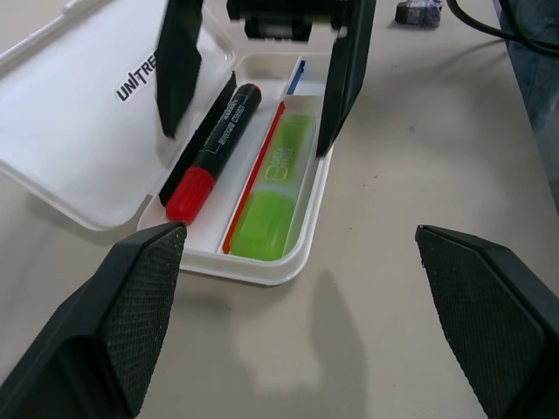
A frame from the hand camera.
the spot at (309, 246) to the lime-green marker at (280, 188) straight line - 0.039 metres
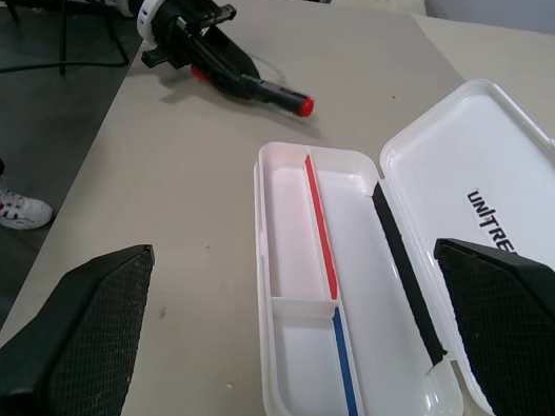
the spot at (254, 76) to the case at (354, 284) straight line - 0.210 metres
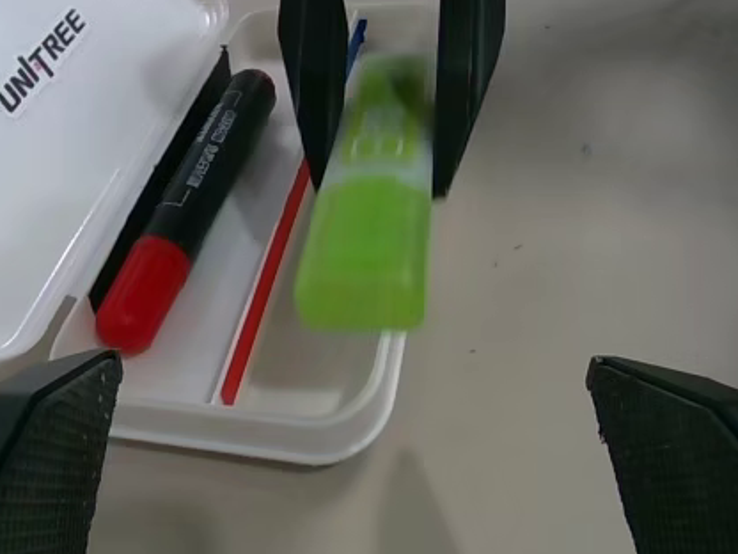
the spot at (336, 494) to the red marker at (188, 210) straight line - 0.093 metres
